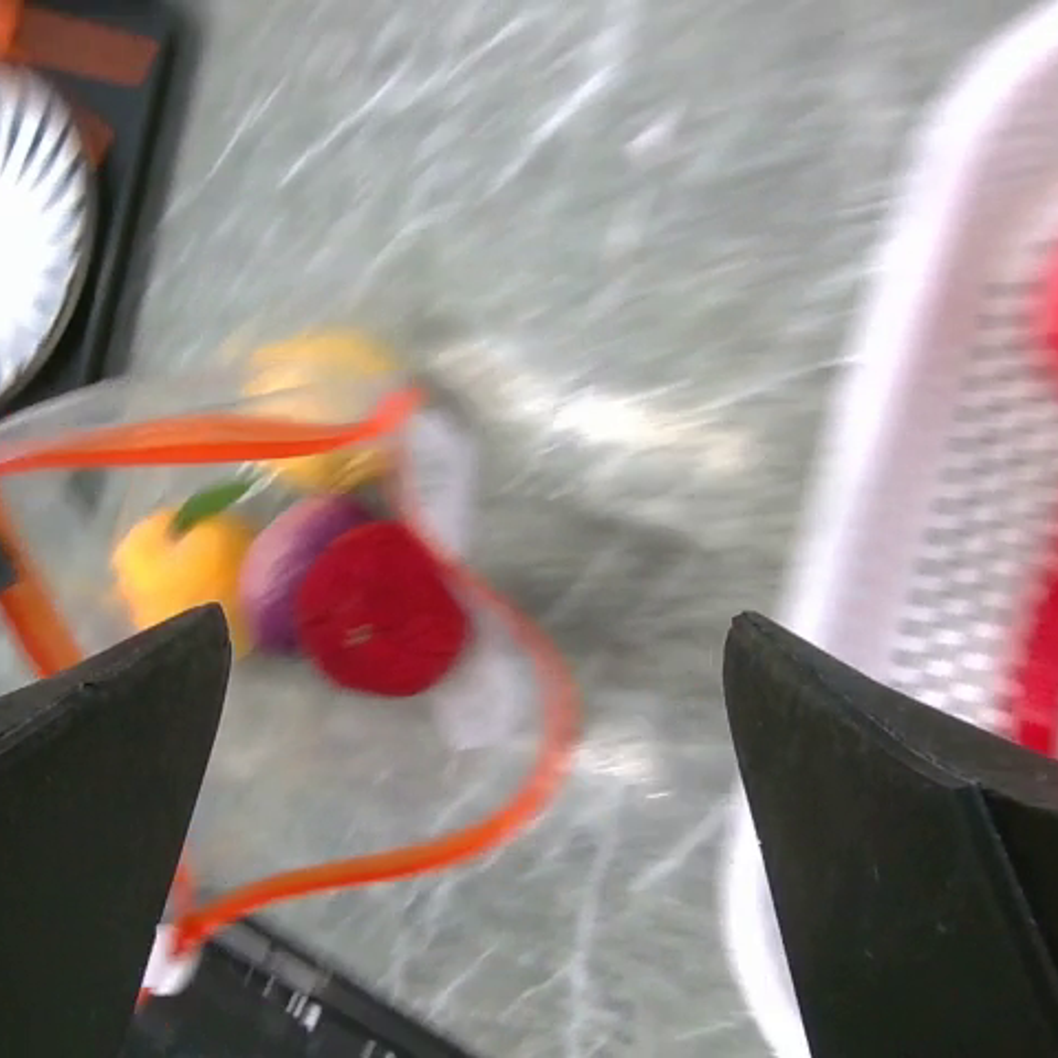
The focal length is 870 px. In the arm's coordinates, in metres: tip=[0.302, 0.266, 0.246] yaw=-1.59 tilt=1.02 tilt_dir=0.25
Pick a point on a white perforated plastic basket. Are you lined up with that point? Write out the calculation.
White perforated plastic basket: pixel (955, 450)
Where the gripper would land if lowered vertically: (714, 613)
Offset right in the image ≈ 0.092 m
Offset up in the image ≈ 0.062 m
Image right, in the arm's axes = (cos(yaw), sin(yaw)) = (cos(-1.59), sin(-1.59)) = (-0.019, -1.000)
Image up, in the arm's axes = (-sin(yaw), cos(yaw)) = (1.000, -0.019)
Move = offset right × image right + offset up × image up = 0.092 × (-0.019, -1.000) + 0.062 × (1.000, -0.019) = (0.060, -0.093) m
New position = tip + move = (0.302, 0.266) + (0.060, -0.093) = (0.362, 0.173) m
Distance to move = √(0.060² + (-0.093)²) = 0.111 m
Lined up (within 0.02 m)? 0.111 ≥ 0.02, so no
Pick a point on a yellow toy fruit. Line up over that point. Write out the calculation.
Yellow toy fruit: pixel (166, 571)
Where the gripper would land if lowered vertically: (714, 613)
Offset right in the image ≈ -0.232 m
Offset up in the image ≈ 0.018 m
Image right, in the arm's axes = (cos(yaw), sin(yaw)) = (cos(-1.59), sin(-1.59)) = (-0.019, -1.000)
Image up, in the arm's axes = (-sin(yaw), cos(yaw)) = (1.000, -0.019)
Move = offset right × image right + offset up × image up = -0.232 × (-0.019, -1.000) + 0.018 × (1.000, -0.019) = (0.022, 0.232) m
New position = tip + move = (0.302, 0.266) + (0.022, 0.232) = (0.324, 0.498) m
Distance to move = √(0.022² + 0.232²) = 0.233 m
Lined up before moving (within 0.02 m)? 0.233 ≥ 0.02, so no
